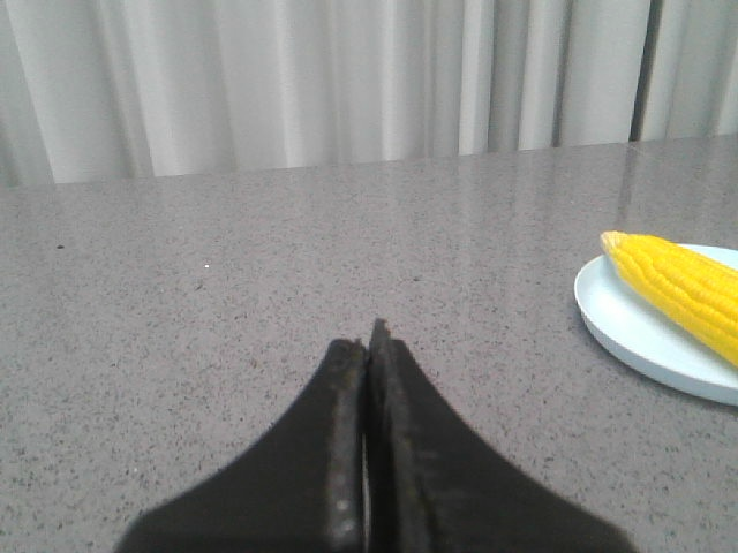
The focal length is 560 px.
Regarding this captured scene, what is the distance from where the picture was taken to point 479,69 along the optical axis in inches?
29.05

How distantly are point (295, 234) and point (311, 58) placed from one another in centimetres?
27.5

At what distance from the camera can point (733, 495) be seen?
0.885 feet

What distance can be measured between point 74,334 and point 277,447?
0.401 metres

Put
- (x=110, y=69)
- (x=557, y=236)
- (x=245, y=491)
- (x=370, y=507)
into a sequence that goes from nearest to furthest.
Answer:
(x=245, y=491) → (x=370, y=507) → (x=557, y=236) → (x=110, y=69)

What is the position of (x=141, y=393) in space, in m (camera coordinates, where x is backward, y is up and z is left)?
(-0.355, -0.089, 0.143)

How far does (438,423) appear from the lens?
8.5cm

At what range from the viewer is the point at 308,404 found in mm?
91

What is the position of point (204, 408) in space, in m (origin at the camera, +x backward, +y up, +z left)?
(-0.341, -0.095, 0.099)

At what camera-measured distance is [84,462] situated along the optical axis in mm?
306

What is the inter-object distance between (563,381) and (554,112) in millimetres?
541

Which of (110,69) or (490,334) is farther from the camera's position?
(110,69)

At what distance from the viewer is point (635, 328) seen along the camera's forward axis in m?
0.389

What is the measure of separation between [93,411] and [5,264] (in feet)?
0.890

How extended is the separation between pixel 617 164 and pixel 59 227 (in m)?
0.658

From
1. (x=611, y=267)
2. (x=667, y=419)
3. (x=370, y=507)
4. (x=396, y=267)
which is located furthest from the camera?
(x=396, y=267)

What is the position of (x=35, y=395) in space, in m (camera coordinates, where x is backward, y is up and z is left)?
(-0.359, -0.091, 0.211)

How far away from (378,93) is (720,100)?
1.587ft

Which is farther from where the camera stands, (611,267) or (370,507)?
(611,267)

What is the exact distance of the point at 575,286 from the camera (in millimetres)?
409

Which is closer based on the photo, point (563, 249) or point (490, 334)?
point (490, 334)

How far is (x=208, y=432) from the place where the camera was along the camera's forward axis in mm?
322

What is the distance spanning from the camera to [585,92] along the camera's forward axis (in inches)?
31.10
